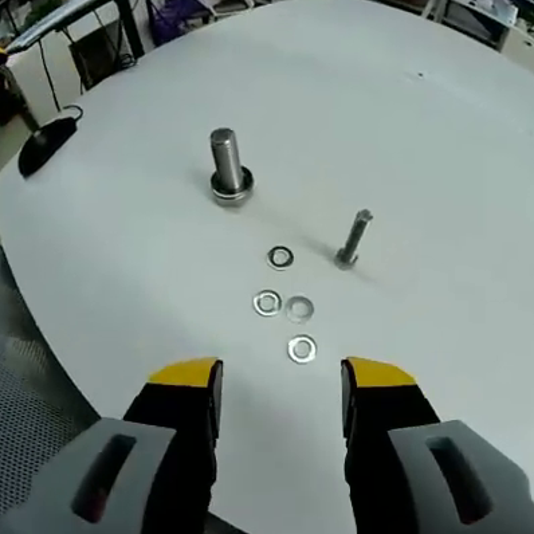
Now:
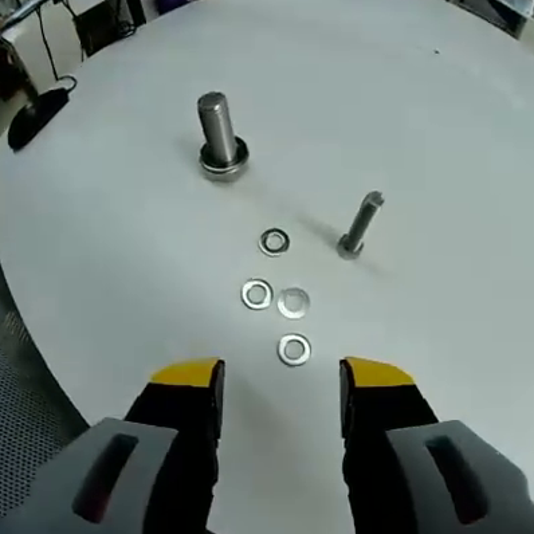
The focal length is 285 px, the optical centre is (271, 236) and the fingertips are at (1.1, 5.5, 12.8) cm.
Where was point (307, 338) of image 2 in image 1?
[313, 339]
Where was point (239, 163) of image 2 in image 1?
[246, 189]
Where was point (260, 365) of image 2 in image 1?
[271, 365]
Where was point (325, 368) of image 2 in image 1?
[329, 366]
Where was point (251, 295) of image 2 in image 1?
[262, 304]
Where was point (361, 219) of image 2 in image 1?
[355, 234]
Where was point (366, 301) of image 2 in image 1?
[364, 305]
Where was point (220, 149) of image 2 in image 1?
[229, 178]
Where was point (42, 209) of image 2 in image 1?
[57, 234]
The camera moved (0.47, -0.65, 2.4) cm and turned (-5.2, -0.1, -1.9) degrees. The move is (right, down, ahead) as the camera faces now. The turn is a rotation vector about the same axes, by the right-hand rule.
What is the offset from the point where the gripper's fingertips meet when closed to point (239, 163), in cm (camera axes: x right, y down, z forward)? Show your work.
Same point in image 1: (246, 189)
Lens distortion: small
Without the rotation = (246, 189) rotated by (5.2, 0.1, 1.9) degrees = (248, 161)
Parallax in x = 248 - 239 = 9 px, too small to triangulate
Estimated depth ≈ 19.6 cm
Right of the camera ≈ -2.3 cm
Down from the camera ≈ -5.2 cm
From the fingertips = (right, down, depth) - fingertips = (-2.3, -5.2, 19.6) - (1.1, 5.5, 12.8) = (-3.4, -10.7, 6.8) cm
Between the fingers? no
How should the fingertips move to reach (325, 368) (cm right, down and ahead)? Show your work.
Same point in image 1: (329, 366)
Lens distortion: large, but it mostly cancels out here
Without the rotation = (329, 366) rotated by (5.2, 0.1, 1.9) degrees = (324, 338)
Parallax in y = 338 - 368 = -30 px
Pixels from centre = 338 - 236 = 102 px
Depth = (focal length * move down - pixels from centre * move ahead) / parallax = (285 * (-0.65) - 102 * 2.4) / (-30) = (-185.25 - 244.8) / (-30) = -430.05 / (-30) = 14.3 cm
Right of the camera ≈ 3.0 cm
Down from the camera ≈ 7.3 cm
From the fingertips = (right, down, depth) - fingertips = (3.0, 7.3, 14.3) - (1.1, 5.5, 12.8) = (1.9, 1.8, 1.5) cm
Between the fingers? no
